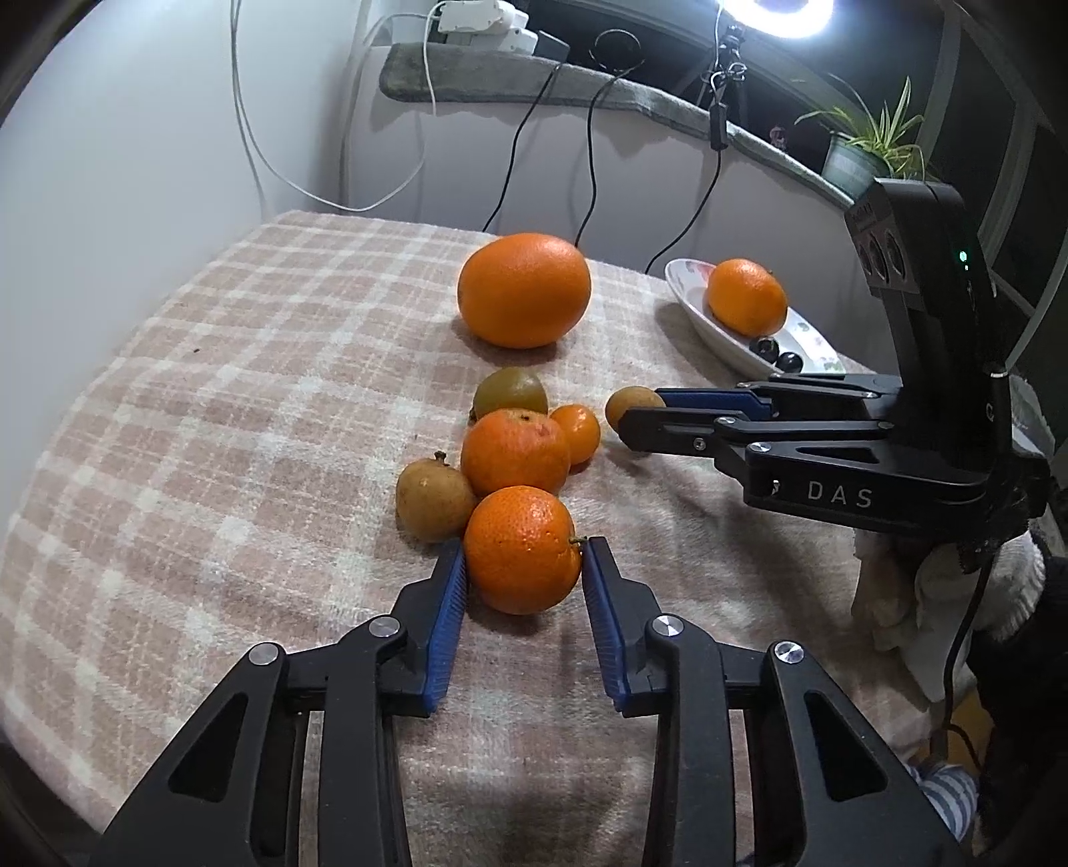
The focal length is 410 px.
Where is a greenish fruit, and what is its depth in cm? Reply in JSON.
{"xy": [511, 394], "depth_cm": 16.5}
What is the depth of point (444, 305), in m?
0.24
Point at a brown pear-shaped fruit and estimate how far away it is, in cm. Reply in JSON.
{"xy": [434, 499], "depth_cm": 12.4}
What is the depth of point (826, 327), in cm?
55.2
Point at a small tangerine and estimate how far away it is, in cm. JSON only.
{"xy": [522, 549], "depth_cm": 10.3}
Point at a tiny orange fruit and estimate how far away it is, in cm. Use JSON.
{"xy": [578, 432], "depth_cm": 16.3}
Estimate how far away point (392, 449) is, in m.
0.16
